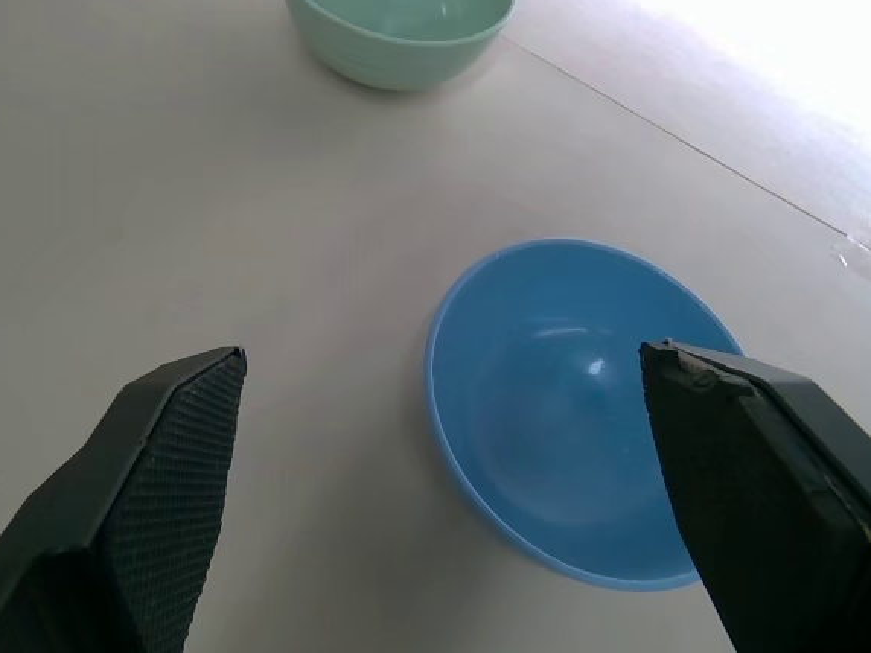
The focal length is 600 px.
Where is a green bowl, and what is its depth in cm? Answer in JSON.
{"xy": [395, 11], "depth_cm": 36.3}
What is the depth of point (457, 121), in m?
0.349
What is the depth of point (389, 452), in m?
0.236
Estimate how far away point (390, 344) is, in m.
0.262
